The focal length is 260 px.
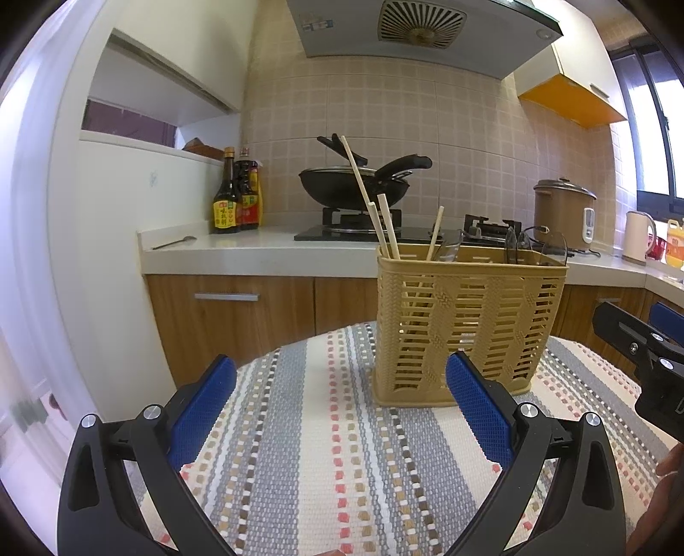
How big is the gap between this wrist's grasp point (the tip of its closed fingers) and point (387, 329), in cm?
9.1

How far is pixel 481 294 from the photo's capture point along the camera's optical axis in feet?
0.621

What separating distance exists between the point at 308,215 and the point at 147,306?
0.691 metres

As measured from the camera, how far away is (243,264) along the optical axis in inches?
17.77

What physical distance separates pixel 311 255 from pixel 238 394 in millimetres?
263

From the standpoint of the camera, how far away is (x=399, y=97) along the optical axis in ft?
2.791

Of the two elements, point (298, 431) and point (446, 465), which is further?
point (298, 431)

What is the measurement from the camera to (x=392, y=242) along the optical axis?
0.246 metres

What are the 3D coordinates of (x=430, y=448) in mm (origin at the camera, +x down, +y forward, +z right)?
(139, 181, 75)

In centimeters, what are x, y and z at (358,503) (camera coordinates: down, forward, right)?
(15.4, 13.7, 1.2)

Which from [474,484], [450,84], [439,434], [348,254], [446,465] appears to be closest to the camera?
[474,484]

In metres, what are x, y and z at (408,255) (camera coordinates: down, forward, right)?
(-0.028, 0.256, 0.066)

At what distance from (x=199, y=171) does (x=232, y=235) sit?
0.246 meters

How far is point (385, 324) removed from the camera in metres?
0.212

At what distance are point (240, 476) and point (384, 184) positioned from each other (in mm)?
613

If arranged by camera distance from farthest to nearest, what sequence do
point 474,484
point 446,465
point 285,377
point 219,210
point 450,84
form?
point 450,84, point 219,210, point 285,377, point 446,465, point 474,484

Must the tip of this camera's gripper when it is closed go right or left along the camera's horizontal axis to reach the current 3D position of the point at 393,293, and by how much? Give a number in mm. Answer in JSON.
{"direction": "right", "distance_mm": 40}

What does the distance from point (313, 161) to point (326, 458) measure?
0.990 meters

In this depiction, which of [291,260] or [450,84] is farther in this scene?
[450,84]

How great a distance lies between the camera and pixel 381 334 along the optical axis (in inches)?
8.73

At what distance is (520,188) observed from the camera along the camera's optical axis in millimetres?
921

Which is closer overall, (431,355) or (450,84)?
(431,355)

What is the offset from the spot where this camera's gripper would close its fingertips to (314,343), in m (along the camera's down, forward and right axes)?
(0.046, 0.217, -0.036)

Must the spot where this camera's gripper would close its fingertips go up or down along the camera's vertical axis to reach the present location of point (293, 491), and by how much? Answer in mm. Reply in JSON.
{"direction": "down", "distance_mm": 117}

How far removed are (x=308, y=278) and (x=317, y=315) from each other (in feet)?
0.242

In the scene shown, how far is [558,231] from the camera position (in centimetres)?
67.5

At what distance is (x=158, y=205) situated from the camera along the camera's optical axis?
50.7 centimetres
